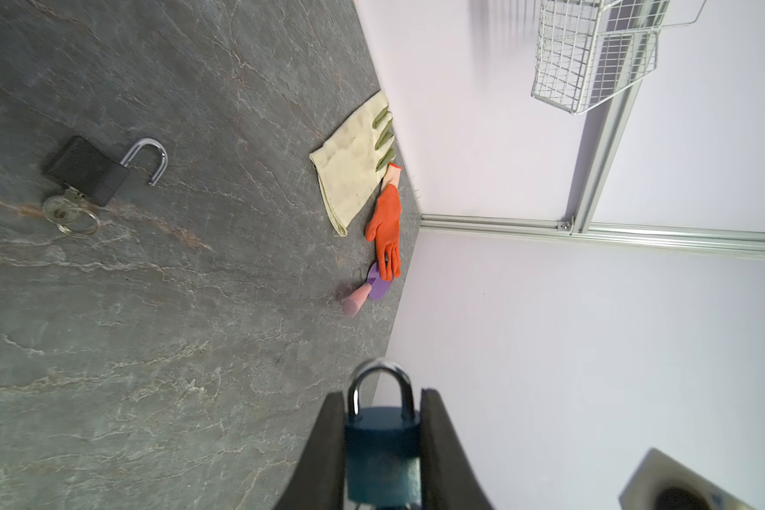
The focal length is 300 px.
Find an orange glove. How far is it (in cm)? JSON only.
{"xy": [383, 227], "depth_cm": 57.8}
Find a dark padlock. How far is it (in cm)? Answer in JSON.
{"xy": [80, 169], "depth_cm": 18.2}
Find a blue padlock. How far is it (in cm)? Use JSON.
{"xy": [383, 429], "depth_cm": 7.5}
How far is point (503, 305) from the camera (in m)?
0.72
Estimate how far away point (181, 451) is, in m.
0.26
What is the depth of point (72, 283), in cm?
19.0
